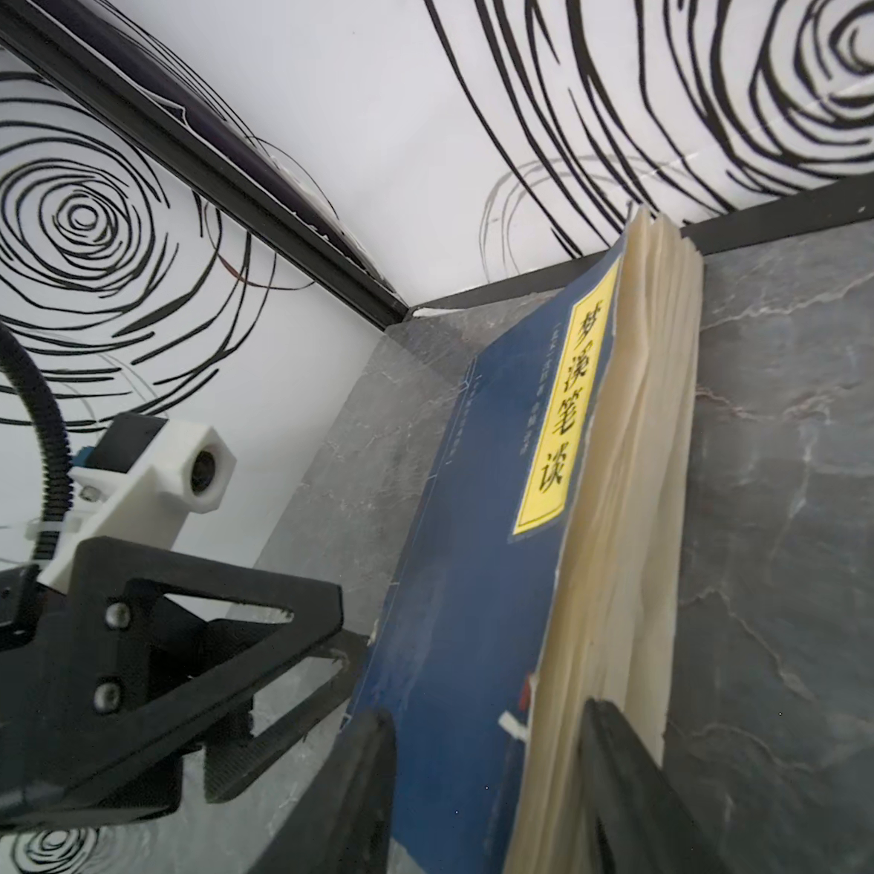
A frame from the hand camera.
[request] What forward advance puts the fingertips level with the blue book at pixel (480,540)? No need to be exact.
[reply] Roughly 7 centimetres.
